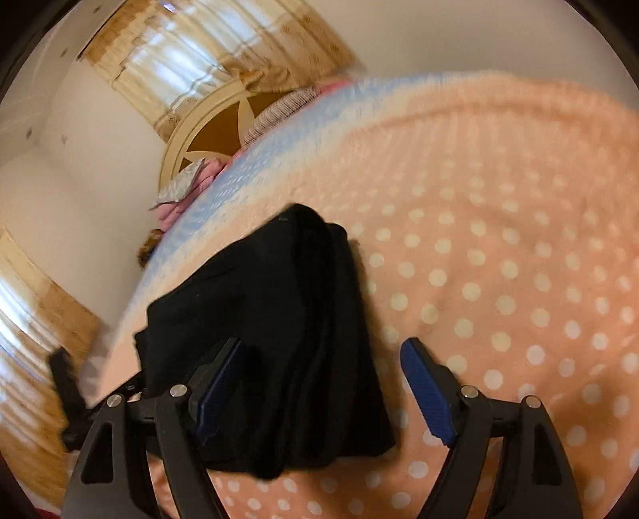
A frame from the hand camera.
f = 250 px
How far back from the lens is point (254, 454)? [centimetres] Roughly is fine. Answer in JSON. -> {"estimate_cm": 9}
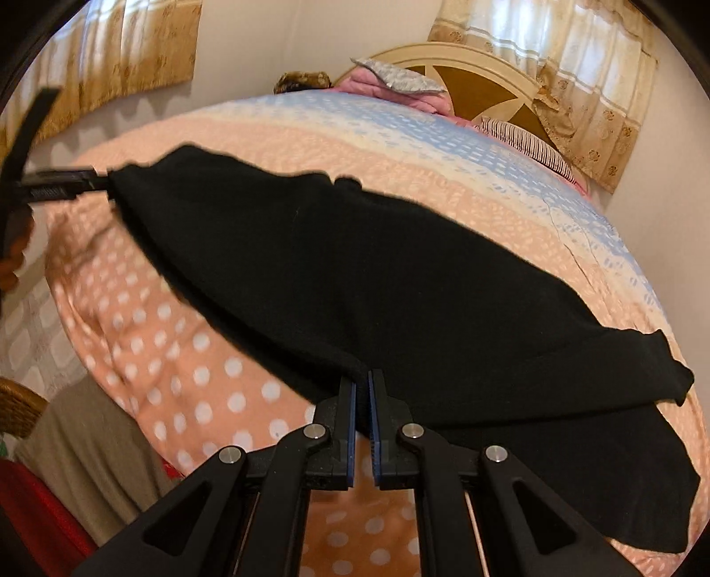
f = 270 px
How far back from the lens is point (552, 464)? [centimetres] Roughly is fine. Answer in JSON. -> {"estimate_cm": 10}
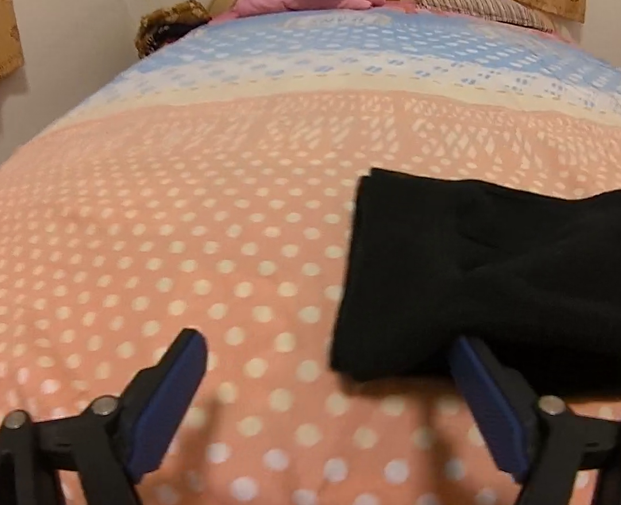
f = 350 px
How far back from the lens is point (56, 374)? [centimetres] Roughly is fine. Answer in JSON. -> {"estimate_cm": 14}
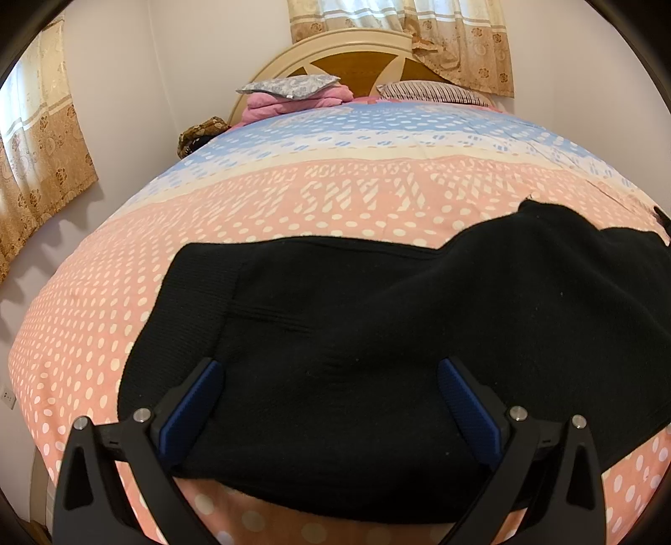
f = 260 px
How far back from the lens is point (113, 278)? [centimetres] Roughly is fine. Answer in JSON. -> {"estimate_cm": 21}
